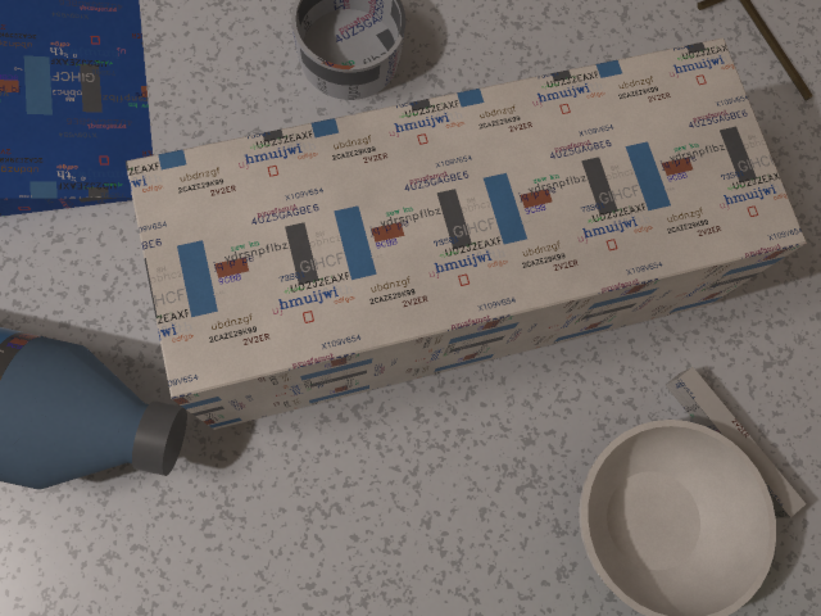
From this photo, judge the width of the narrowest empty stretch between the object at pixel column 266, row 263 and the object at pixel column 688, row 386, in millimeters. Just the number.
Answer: 29
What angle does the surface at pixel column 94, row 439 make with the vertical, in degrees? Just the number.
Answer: 53
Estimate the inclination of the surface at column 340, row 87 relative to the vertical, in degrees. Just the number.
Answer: 4
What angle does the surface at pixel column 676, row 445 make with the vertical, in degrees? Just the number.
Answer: 30
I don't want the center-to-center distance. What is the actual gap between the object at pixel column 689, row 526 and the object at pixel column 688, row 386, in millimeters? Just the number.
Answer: 10
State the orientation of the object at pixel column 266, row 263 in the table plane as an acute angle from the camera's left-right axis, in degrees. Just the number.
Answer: 15
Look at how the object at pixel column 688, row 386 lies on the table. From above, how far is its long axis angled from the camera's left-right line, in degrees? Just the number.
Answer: 53
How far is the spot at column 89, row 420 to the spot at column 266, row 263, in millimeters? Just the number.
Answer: 101
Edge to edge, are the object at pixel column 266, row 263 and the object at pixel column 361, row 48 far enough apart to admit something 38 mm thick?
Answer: Yes
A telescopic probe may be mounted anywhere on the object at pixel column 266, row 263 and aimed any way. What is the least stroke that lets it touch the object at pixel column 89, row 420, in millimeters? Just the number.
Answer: 6
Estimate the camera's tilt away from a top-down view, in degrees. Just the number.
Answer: 16
